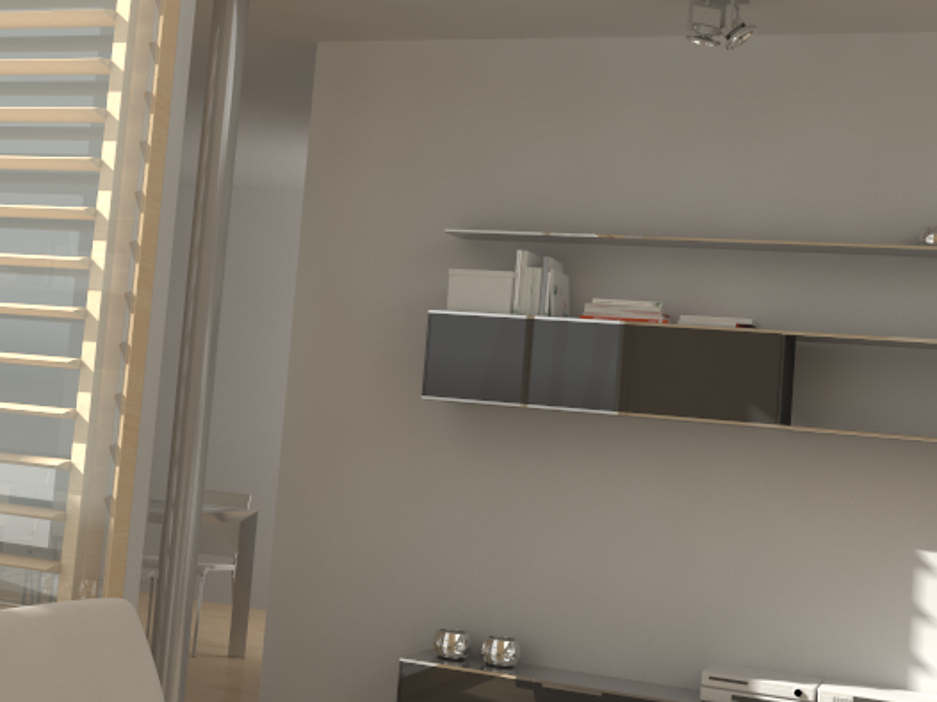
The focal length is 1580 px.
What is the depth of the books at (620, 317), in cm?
536.4
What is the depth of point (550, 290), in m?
5.492
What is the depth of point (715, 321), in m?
5.240
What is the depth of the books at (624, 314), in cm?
536.8
